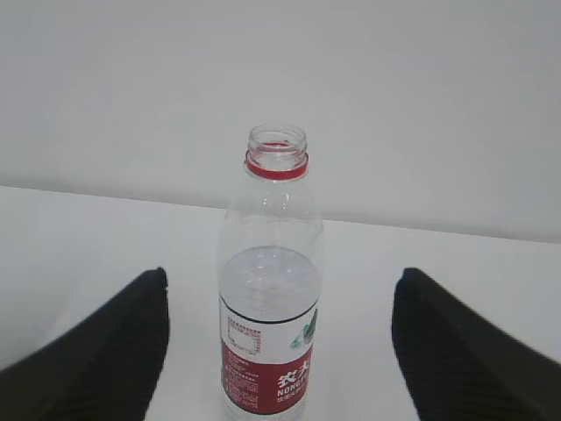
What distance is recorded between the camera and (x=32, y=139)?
529 mm

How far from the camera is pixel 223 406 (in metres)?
0.325

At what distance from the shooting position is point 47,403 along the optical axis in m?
0.063

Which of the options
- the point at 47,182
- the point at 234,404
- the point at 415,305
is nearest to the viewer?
the point at 415,305

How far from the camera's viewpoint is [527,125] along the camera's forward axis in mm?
453

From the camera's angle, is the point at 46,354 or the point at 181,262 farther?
the point at 181,262

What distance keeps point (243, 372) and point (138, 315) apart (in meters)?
0.194

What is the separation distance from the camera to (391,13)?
15.93 inches

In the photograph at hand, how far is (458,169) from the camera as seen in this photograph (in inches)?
19.37

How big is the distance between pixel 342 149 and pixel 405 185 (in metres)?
0.089

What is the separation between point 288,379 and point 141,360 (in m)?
0.197

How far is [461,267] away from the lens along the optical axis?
47.4cm

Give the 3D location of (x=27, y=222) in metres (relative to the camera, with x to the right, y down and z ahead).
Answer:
(-0.295, 0.032, 0.502)

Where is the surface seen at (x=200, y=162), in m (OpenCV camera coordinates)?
(-0.100, -0.039, 0.523)

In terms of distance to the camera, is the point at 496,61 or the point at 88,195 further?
the point at 88,195

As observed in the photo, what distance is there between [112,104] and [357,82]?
0.899 ft

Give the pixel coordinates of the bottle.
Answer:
(270, 290)

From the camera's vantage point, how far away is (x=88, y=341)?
8.0 centimetres
